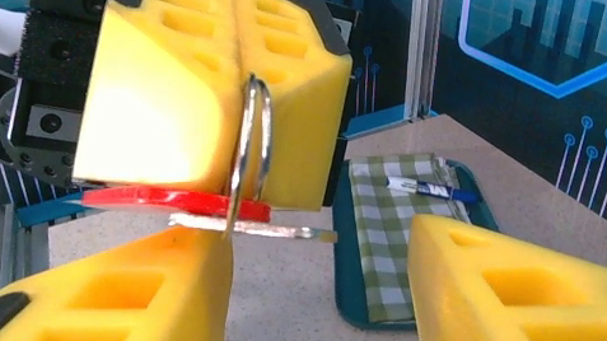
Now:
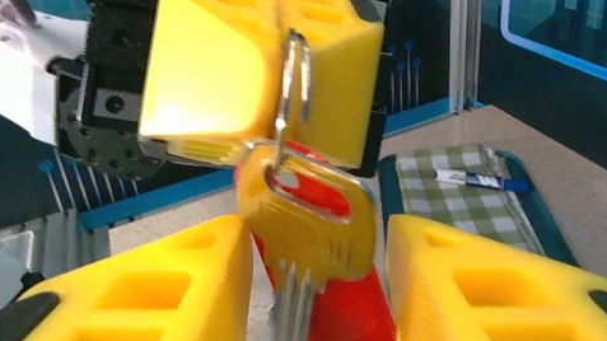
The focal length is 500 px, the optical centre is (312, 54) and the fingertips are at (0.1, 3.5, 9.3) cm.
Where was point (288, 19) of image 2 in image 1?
[248, 53]
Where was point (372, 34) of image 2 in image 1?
[339, 70]
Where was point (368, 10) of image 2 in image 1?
[335, 40]
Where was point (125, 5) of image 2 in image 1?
[66, 16]
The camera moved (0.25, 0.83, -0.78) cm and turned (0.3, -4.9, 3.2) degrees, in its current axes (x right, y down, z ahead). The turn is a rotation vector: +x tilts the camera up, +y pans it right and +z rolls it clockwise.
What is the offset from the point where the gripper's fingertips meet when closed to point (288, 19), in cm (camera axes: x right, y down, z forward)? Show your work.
In image 1: (248, 53)
Lens distortion: small
Corrected for the turn = (248, 53) rotated by (-0.3, 4.9, -3.2) degrees = (291, 58)
Disparity in y = 58 − 19 = 39 px
Pixels from centre = 58 − 54 = 4 px
Depth = (focal length × move down − pixels from centre × move ahead) ÷ disparity = (500 × 0.83 − 4 × (-0.78)) ÷ 39 = (415 − (-3.12)) ÷ 39 = 418.12 ÷ 39 = 10.7 cm
Right of the camera = (x − centre x) × depth ÷ focal length = (288 − 312) × 10.7 ÷ 500 = -0.5 cm
Down from the camera = (y − centre y) × depth ÷ focal length = (19 − 54) × 10.7 ÷ 500 = -0.7 cm
From the fingertips = (right, down, depth) − fingertips = (-0.5, -0.7, 10.7) − (0.1, 3.5, 9.3) = (-0.6, -4.2, 1.4) cm
Would the fingertips close on that exact spot? no
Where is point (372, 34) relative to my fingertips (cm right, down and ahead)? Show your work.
In image 1: (339, 70)
Lens distortion: small
Corrected for the turn = (339, 70) rotated by (-0.3, 4.9, -3.2) degrees = (383, 70)
Disparity in y = 70 − 34 = 36 px
Pixels from centre = 70 − 54 = 16 px
Depth = (focal length × move down − pixels from centre × move ahead) ÷ disparity = (500 × 0.83 − 16 × (-0.78)) ÷ 36 = (415 − (-12.48)) ÷ 36 = 427.48 ÷ 36 = 11.9 cm
Right of the camera = (x − centre x) × depth ÷ focal length = (372 − 312) × 11.9 ÷ 500 = 1.4 cm
Down from the camera = (y − centre y) × depth ÷ focal length = (34 − 54) × 11.9 ÷ 500 = -0.5 cm
From the fingertips = (right, down, depth) − fingertips = (1.4, -0.5, 11.9) − (0.1, 3.5, 9.3) = (1.3, -4.0, 2.6) cm
Would the fingertips close on that exact spot? no
